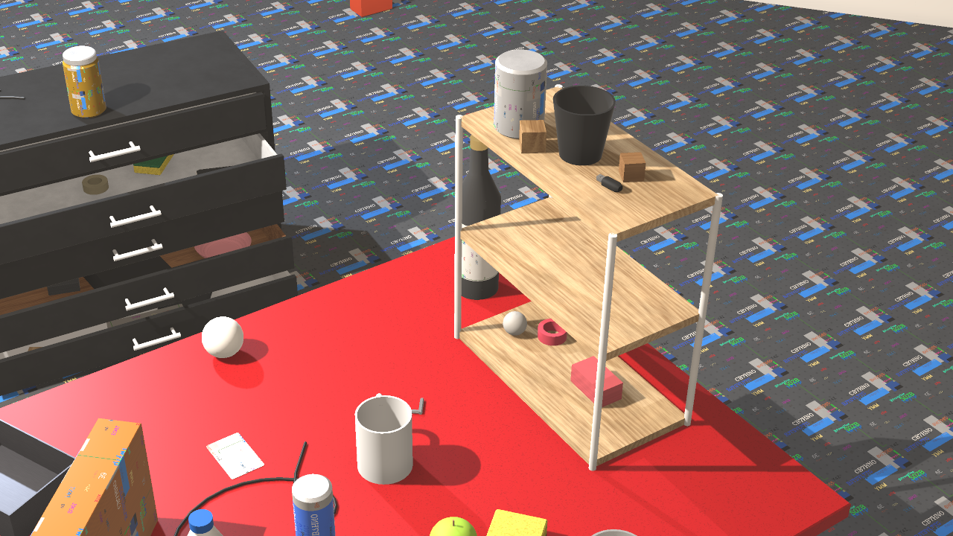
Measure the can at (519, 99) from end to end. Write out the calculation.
True span ~ 12.6 cm
Edges: (518, 138), (521, 50)
Span in the image = sqrt((521 - 518)**2 + (138 - 50)**2) = 88 px
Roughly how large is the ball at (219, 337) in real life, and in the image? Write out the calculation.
True span ~ 6.4 cm
Edges: (202, 337), (243, 337)
Span in the image = 243 - 202 = 41 px
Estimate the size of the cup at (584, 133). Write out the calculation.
True span ~ 11.5 cm
Edges: (584, 85), (584, 165)
Span in the image = 165 - 85 = 80 px
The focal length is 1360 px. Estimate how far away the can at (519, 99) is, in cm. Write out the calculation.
Depth = focal length * true span / span in the image = 1360 * 12.6 / 88 = 194.7 cm
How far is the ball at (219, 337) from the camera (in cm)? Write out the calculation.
Depth = focal length * true span / span in the image = 1360 * 6.4 / 41 = 212.3 cm
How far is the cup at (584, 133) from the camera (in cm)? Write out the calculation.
Depth = focal length * true span / span in the image = 1360 * 11.5 / 80 = 195.5 cm
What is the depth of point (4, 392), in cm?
302.0
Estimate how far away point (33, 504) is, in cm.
187.9
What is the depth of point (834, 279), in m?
3.45
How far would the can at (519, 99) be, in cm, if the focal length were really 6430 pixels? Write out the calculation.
Depth = focal length * true span / span in the image = 6430 * 12.6 / 88 = 920.7 cm
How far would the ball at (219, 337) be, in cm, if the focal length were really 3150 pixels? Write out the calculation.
Depth = focal length * true span / span in the image = 3150 * 6.4 / 41 = 491.7 cm
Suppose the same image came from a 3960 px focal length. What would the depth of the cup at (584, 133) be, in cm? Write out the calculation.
Depth = focal length * true span / span in the image = 3960 * 11.5 / 80 = 569.2 cm
